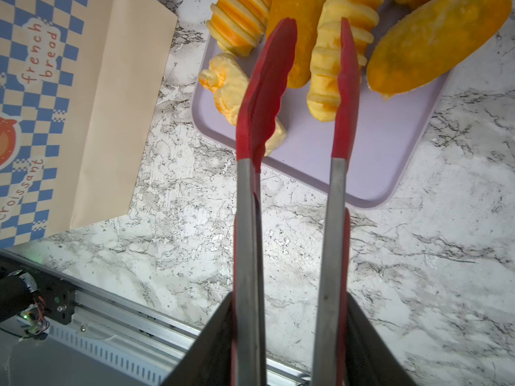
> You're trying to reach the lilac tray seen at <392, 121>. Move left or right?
right
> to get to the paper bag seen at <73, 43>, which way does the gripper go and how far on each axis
left 8.5 in, up 3.9 in, forward 7.5 in
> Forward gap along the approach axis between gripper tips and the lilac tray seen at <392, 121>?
about 7.5 in
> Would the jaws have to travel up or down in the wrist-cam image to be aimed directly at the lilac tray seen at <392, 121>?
up
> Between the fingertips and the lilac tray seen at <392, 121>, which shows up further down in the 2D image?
the fingertips
